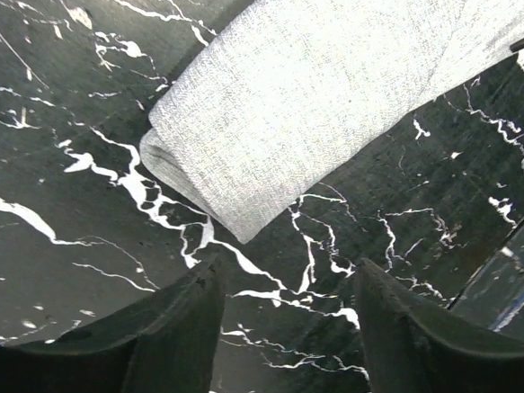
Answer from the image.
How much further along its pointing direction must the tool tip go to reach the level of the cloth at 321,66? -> Still 0.078 m.
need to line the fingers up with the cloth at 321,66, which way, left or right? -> Right for the cloth at 321,66.
